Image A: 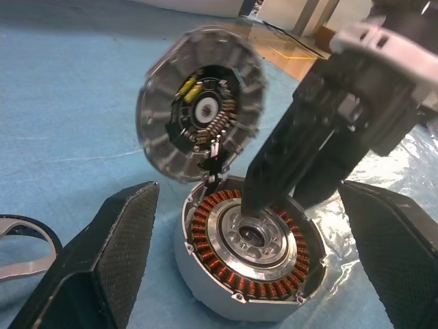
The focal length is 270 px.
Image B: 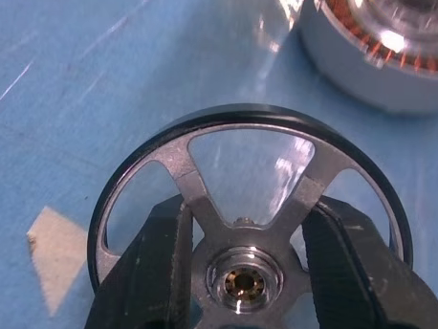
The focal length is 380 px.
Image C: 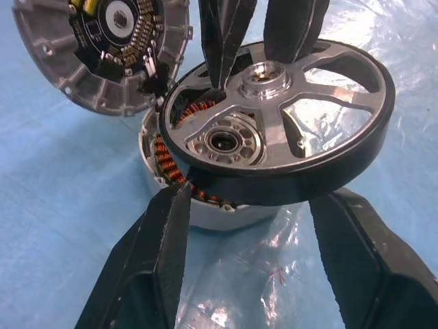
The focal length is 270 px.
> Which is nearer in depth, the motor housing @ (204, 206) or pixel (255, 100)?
Pixel (255, 100) is the nearer one.
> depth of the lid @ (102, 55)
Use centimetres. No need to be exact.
13 centimeters or so.
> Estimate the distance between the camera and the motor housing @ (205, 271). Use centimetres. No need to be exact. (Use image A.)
Around 13 centimeters.
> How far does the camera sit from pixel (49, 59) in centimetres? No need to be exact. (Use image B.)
Roughly 16 centimeters.
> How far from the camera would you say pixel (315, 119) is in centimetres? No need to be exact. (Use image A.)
About 14 centimeters.
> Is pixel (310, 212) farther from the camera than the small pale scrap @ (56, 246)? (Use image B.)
no
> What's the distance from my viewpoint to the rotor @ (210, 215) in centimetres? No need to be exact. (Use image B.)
9 centimeters.
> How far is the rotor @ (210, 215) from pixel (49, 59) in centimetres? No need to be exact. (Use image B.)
It comes to 12 centimeters.
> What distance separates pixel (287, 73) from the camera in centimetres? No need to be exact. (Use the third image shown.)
Depth: 10 centimeters.
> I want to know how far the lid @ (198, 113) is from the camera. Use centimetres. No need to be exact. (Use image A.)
Somewhere near 16 centimeters.
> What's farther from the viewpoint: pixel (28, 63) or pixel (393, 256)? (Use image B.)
Pixel (28, 63) is the more distant one.
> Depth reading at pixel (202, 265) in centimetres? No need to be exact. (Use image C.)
Pixel (202, 265) sits about 13 centimeters away.
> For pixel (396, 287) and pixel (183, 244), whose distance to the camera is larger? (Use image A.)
Pixel (183, 244) is more distant.
